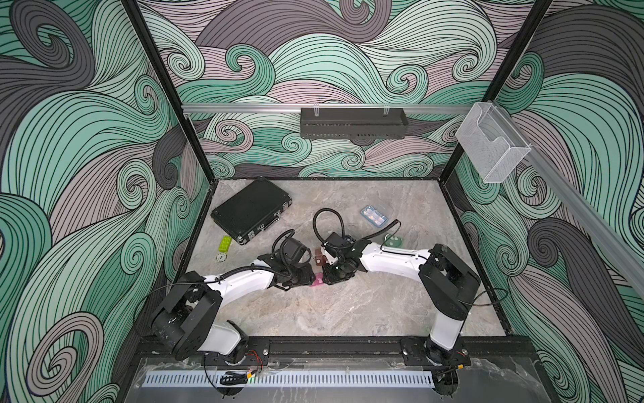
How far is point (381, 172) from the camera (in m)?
1.249
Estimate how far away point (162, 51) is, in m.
0.832
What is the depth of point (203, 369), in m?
0.720
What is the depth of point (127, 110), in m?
0.727
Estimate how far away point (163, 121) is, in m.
0.902
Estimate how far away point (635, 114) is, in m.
0.522
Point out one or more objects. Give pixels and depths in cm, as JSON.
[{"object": "black front base rail", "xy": [483, 350], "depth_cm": 76.4}, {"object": "black hard case", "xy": [244, 214], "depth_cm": 102.3}, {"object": "clear blue rectangular pillbox", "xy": [376, 217], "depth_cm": 107.9}, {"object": "white slotted cable duct", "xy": [202, 379], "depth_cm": 70.7}]
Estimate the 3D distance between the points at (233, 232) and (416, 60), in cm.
92.6
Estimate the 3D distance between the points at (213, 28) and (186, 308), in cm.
82.6
